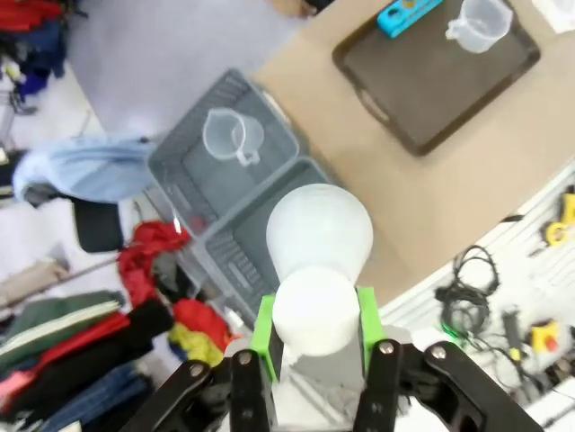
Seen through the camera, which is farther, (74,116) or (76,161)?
(74,116)

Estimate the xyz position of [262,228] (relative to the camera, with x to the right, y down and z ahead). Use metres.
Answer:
(-0.065, 0.016, 0.762)

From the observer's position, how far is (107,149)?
1414 millimetres

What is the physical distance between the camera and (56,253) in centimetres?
242.4

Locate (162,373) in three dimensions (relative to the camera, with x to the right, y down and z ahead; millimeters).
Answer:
(-1041, 1231, 2313)

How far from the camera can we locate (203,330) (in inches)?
68.10

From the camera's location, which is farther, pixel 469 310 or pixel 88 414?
pixel 88 414

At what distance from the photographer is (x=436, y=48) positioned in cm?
56.4

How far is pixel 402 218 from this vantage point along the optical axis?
0.671m

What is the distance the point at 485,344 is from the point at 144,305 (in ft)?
5.265

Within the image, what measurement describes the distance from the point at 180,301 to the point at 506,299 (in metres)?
1.671

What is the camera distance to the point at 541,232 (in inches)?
27.08

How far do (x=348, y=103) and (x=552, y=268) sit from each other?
71.8cm

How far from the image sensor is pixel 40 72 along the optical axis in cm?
205.7

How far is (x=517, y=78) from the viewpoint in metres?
0.502

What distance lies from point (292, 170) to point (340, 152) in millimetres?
126

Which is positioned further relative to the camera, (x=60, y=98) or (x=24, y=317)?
(x=60, y=98)

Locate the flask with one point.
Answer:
(319,238)
